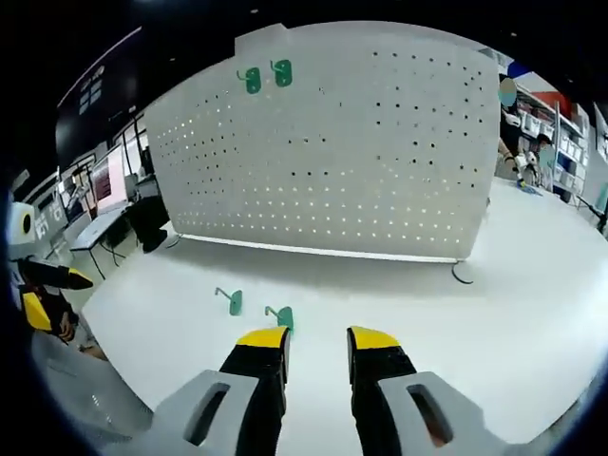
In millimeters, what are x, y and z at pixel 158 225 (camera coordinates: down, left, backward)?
(-108, 2061, -2030)

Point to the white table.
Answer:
(494, 313)

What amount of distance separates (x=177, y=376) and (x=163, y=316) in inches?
4.97

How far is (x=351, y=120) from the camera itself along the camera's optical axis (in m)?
0.239

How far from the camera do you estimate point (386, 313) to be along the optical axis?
0.831 ft

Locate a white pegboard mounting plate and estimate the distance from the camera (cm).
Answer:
(362, 152), 26.1 cm

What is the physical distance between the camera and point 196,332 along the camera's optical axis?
0.770 ft

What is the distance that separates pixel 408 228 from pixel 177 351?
410 millimetres

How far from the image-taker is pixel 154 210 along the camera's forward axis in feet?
6.412

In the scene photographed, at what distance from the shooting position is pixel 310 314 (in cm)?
26.5

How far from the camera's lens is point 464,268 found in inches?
11.73

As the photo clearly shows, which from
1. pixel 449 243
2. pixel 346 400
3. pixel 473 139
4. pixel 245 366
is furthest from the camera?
pixel 449 243

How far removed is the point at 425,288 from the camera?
280 mm

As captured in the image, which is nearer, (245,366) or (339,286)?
(245,366)

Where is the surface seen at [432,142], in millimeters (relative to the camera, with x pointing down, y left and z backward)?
(-127, -161, -223)

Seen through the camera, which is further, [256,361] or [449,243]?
[449,243]

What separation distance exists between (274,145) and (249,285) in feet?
0.759

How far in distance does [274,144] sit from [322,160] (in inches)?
3.15

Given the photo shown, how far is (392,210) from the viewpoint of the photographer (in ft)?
0.973
